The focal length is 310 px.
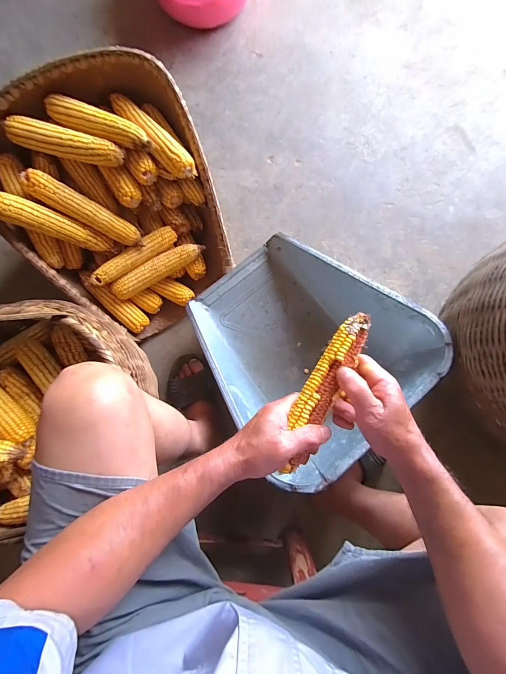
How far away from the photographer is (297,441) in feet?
1.095

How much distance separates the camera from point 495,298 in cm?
50.3

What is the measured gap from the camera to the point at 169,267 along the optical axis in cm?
72.6

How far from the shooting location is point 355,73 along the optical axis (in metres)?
0.939

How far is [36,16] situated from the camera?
2.961 feet

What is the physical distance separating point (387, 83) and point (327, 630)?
1287mm

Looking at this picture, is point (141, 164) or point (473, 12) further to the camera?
point (473, 12)

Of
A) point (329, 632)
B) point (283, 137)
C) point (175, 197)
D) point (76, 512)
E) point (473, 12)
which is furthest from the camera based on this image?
point (473, 12)

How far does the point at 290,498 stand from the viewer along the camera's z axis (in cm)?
78.8

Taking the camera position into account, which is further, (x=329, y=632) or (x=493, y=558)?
(x=329, y=632)

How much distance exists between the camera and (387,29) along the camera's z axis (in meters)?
0.973

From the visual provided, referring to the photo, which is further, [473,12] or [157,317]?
[473,12]

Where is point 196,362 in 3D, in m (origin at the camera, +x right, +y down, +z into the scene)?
(-0.142, 0.064, 0.785)

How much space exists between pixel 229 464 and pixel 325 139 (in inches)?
36.44

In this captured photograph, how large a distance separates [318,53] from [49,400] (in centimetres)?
117.8

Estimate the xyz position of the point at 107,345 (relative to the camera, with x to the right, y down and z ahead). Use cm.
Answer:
(-24.3, 1.4, 52.4)

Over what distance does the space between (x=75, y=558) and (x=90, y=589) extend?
0.094 ft

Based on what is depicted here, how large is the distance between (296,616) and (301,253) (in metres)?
0.631

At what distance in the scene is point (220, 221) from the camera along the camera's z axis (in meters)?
0.709

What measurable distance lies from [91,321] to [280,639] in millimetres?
493

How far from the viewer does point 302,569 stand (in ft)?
1.853

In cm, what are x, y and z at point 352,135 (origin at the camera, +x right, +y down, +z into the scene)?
(28.5, -57.5, 89.5)

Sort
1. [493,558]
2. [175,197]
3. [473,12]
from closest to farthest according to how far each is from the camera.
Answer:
[493,558] → [175,197] → [473,12]
